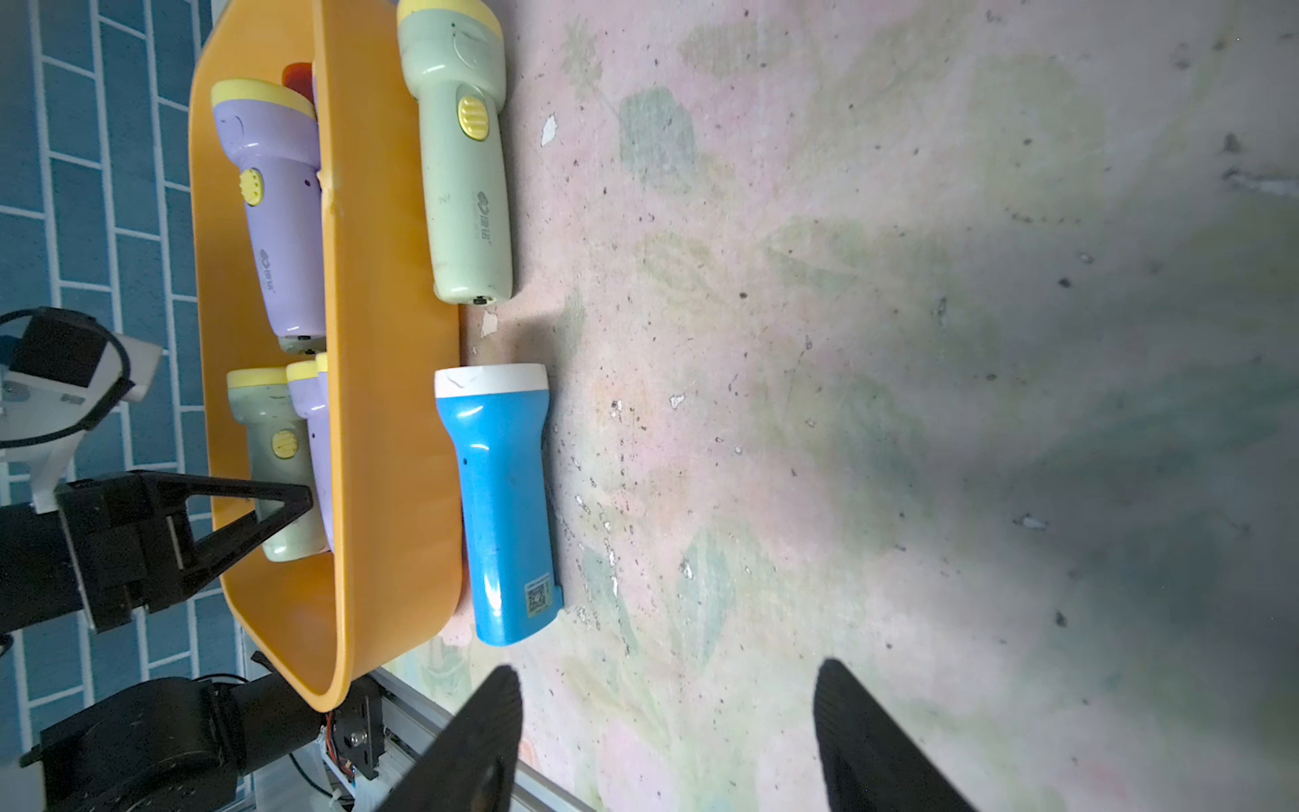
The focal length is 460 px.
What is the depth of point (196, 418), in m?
0.56
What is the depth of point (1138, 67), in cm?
10.4
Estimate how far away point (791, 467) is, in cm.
15.6
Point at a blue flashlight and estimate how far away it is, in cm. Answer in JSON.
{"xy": [502, 492], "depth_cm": 19.6}
